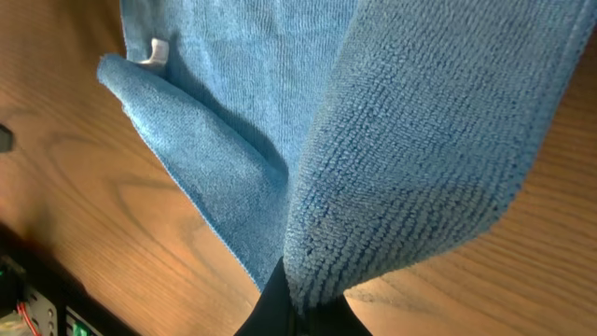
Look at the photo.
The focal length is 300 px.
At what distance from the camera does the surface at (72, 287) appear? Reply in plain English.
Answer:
Depth: 0.369 meters.
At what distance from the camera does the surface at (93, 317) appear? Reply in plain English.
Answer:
Depth: 0.344 meters.
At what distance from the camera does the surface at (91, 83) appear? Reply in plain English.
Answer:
Depth: 0.272 meters.
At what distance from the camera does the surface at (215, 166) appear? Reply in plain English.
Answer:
Depth: 0.196 meters.
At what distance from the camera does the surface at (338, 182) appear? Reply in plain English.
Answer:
Depth: 0.083 meters.
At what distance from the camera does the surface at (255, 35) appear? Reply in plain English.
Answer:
Depth: 0.189 meters.
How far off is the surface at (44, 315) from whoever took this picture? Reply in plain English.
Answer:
About 0.330 meters.
